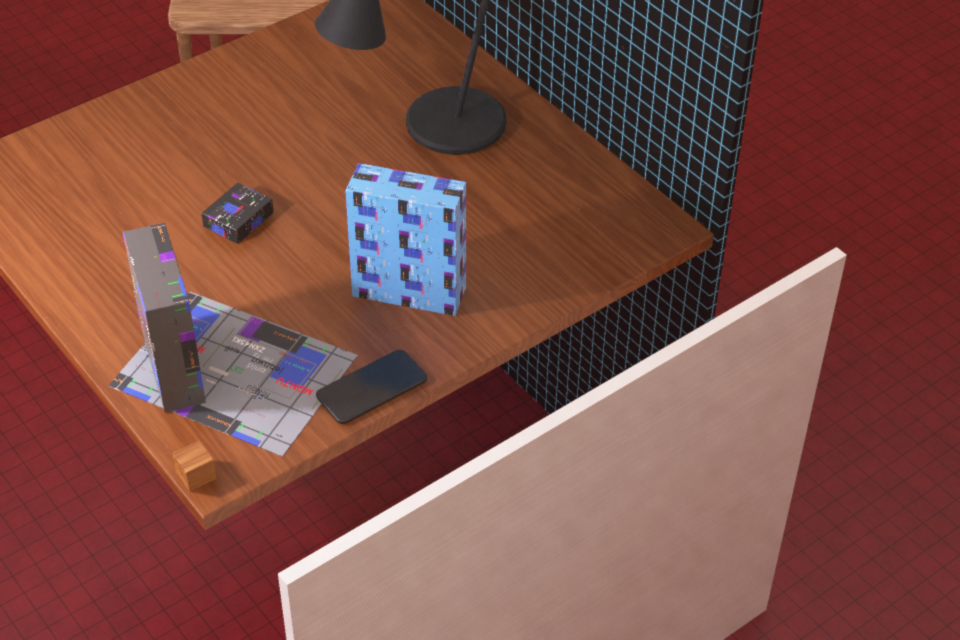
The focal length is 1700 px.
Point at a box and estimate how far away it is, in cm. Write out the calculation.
Pixel: (407, 238)
Edge pixels: (348, 229), (465, 249)
Size in the image = sqrt((465 - 348)^2 + (249 - 229)^2) = 119 px
Actual size ≈ 17.1 cm
Depth = focal length * actual size / size in the image = 1700 * 17.1 / 119 = 244.3 cm
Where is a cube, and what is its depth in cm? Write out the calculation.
Pixel: (194, 465)
Edge pixels: (185, 447), (204, 484)
Size in the image = sqrt((204 - 185)^2 + (484 - 447)^2) = 42 px
Actual size ≈ 5.6 cm
Depth = focal length * actual size / size in the image = 1700 * 5.6 / 42 = 226.7 cm
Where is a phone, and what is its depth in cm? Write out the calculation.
Pixel: (371, 386)
Edge pixels: (326, 409), (415, 364)
Size in the image = sqrt((415 - 326)^2 + (409 - 364)^2) = 100 px
Actual size ≈ 14.7 cm
Depth = focal length * actual size / size in the image = 1700 * 14.7 / 100 = 249.9 cm
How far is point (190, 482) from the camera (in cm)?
226.4
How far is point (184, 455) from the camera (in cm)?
226.7
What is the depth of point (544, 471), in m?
2.25
